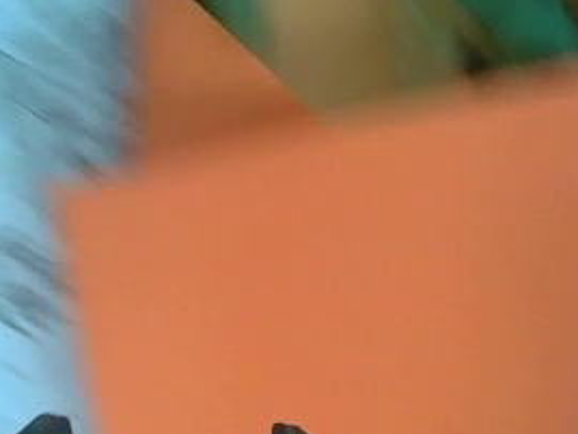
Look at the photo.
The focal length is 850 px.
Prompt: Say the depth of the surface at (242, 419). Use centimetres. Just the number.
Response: 29.1

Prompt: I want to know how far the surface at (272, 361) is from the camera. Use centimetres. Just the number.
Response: 29.6

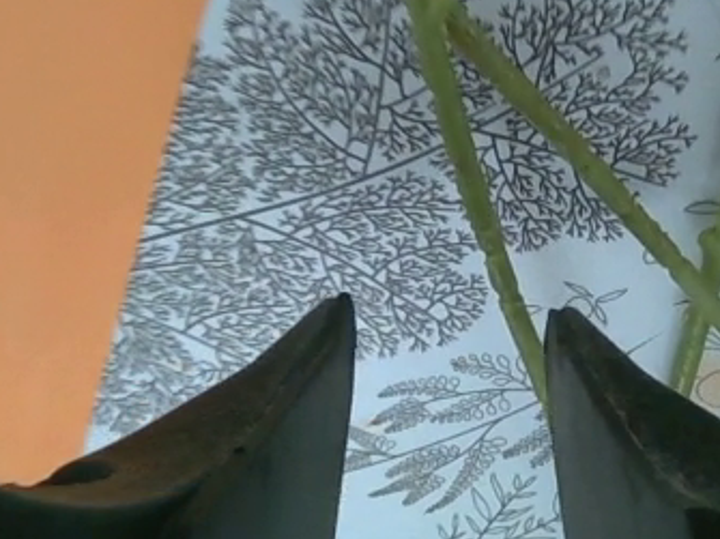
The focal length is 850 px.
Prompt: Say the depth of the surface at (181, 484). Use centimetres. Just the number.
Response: 7.2

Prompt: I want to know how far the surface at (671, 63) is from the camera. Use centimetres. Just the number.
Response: 14.2

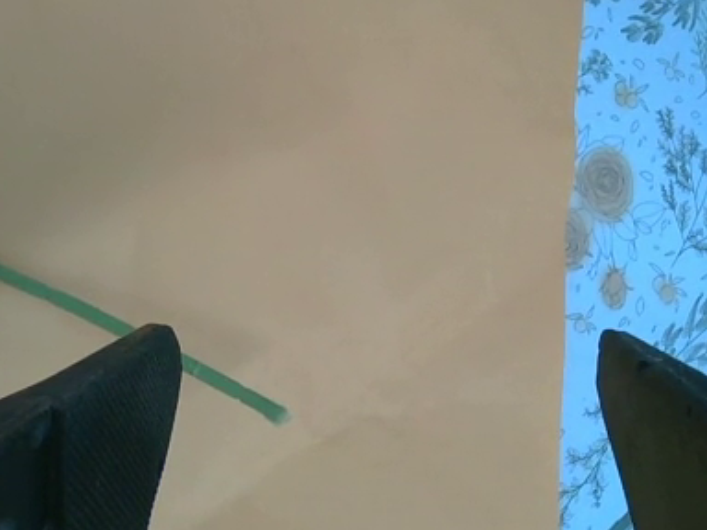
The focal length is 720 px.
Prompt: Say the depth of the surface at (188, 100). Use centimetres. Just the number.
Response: 28.5

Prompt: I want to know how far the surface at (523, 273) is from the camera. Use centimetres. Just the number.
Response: 34.6

